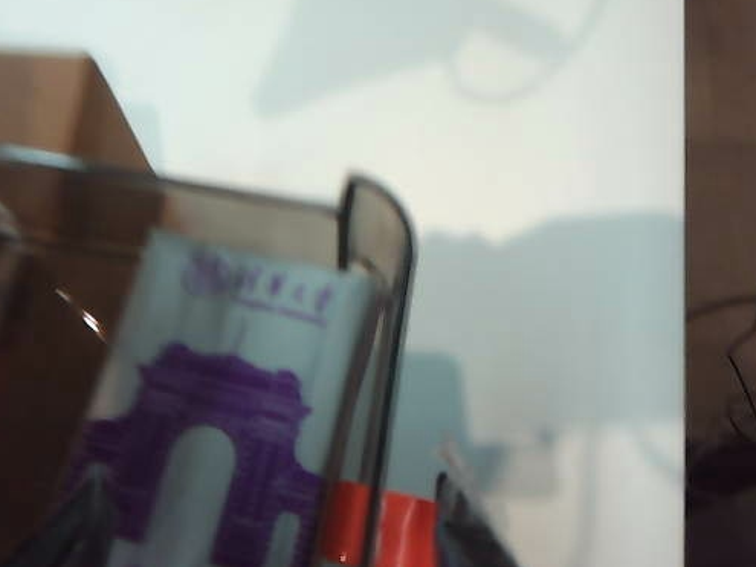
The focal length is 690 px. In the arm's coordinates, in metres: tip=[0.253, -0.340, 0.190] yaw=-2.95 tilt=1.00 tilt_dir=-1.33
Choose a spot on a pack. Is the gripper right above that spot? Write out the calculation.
Pack: at (222, 436)
Spot straight below the gripper: (302, 526)
Offset right in the picture ≈ -0.016 m
Offset up in the picture ≈ 0.015 m
Picture right, in the arm's axes = (cos(yaw), sin(yaw)) = (cos(-2.95), sin(-2.95)) = (-0.982, -0.190)
Picture up, in the arm's axes = (-sin(yaw), cos(yaw)) = (0.190, -0.982)
Move = offset right × picture right + offset up × picture up = -0.016 × (-0.982, -0.190) + 0.015 × (0.190, -0.982) = (0.019, -0.012) m
Target = tip + move = (0.253, -0.340) + (0.019, -0.012) = (0.272, -0.352) m
Distance to move = √(0.019² + (-0.012)²) = 0.022 m
Lined up (within 0.02 m)? 0.022 ≥ 0.02, so no
